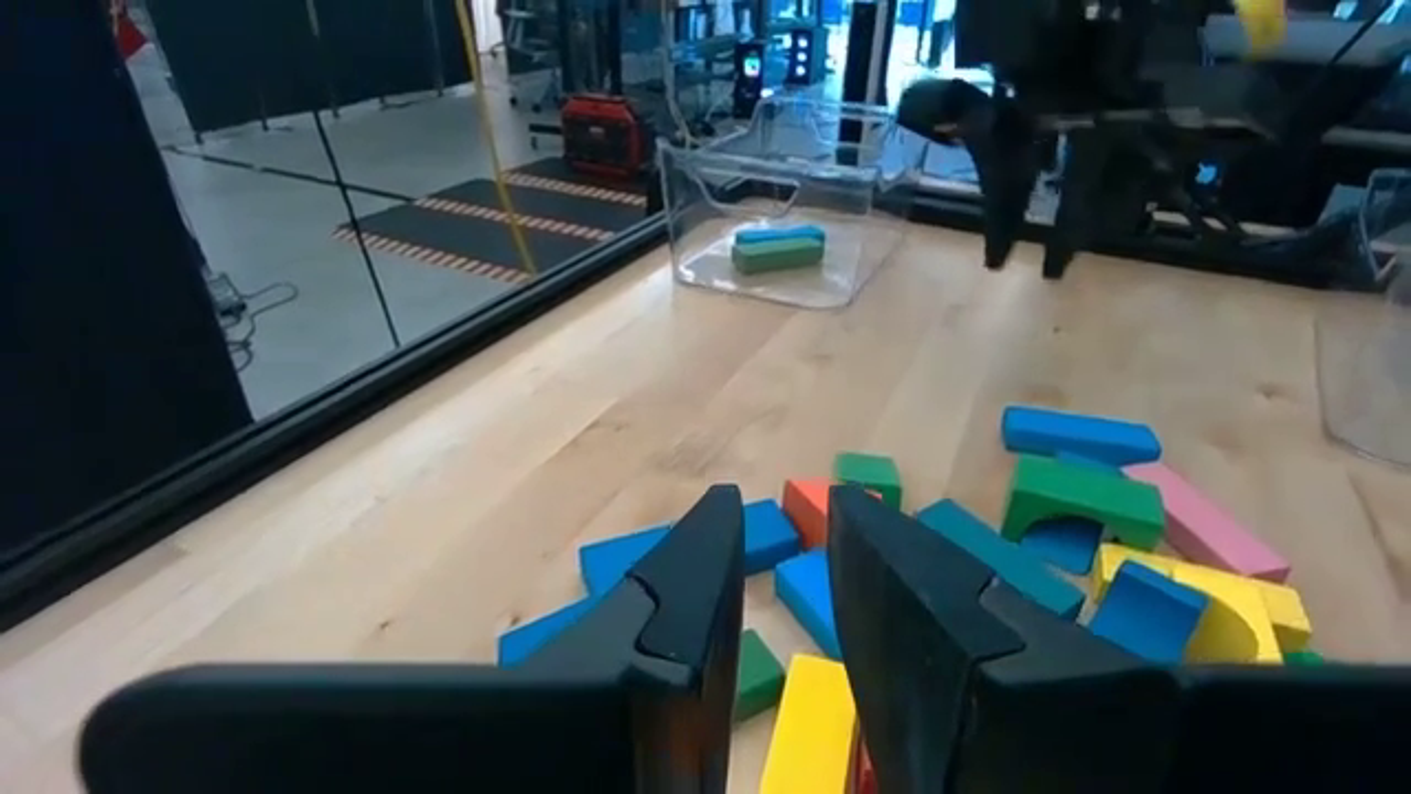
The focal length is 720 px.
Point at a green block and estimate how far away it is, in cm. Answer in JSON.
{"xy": [777, 245], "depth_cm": 53.2}
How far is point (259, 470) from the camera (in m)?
0.344
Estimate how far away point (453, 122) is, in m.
4.879
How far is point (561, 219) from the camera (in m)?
3.182
